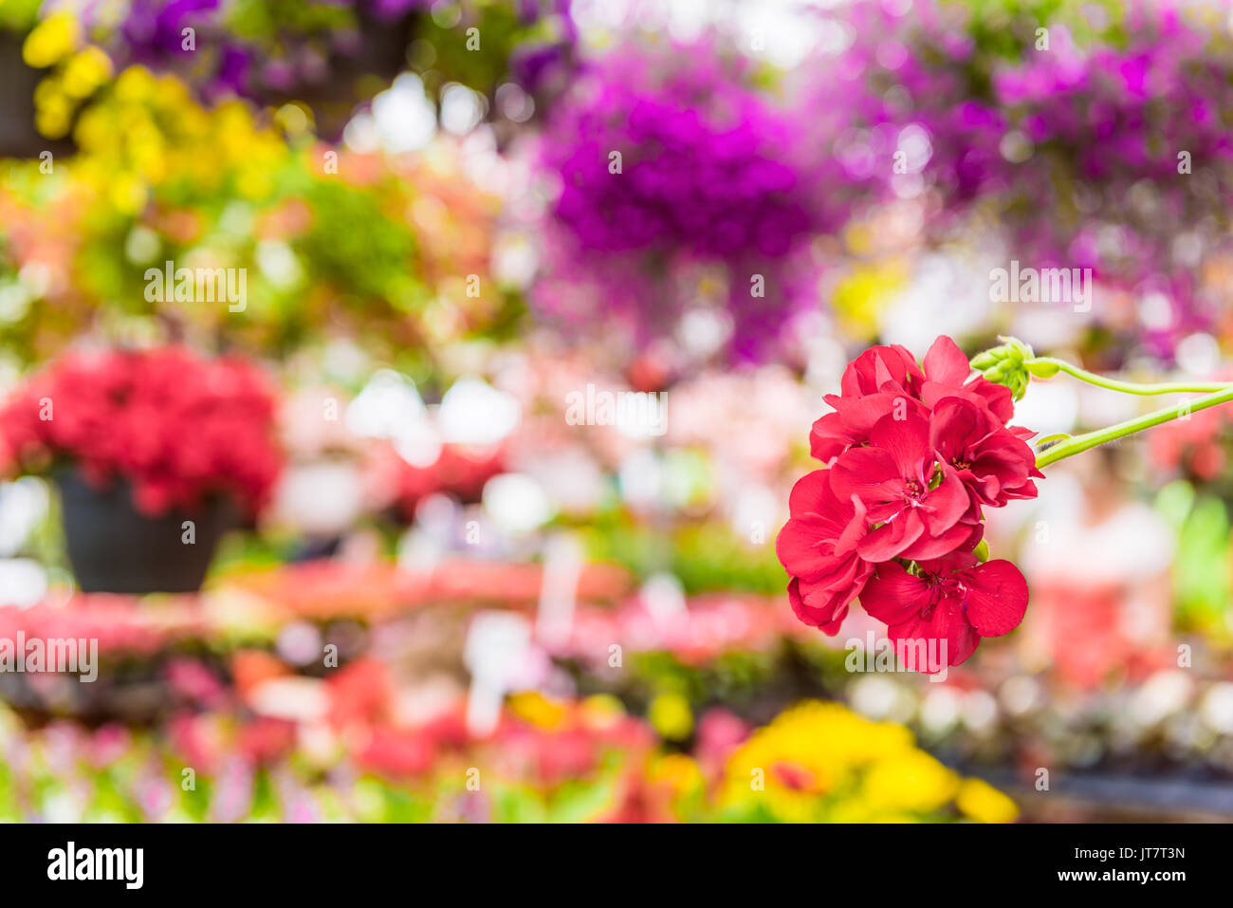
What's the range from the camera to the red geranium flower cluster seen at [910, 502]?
19.8 in
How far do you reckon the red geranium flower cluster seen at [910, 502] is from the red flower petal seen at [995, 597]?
1.5 in
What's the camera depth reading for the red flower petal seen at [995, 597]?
20.0 in
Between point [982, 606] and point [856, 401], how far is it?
2.8 in
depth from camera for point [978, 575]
20.0 in
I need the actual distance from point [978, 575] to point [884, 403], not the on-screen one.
2.3 in
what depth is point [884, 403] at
19.9 in
